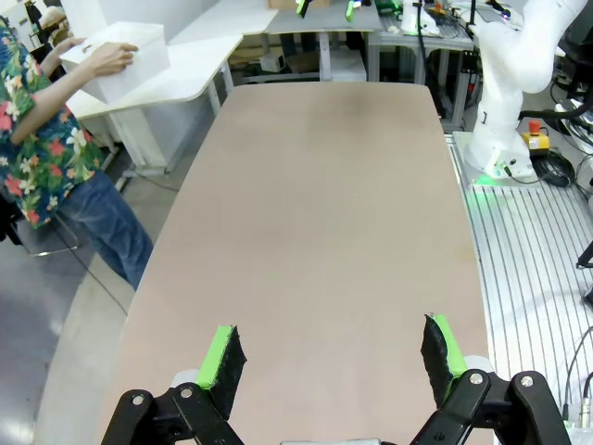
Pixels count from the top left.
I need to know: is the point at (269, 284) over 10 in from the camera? yes
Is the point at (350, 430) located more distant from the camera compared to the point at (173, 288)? no
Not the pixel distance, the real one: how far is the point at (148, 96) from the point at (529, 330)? roughly 53.6 in
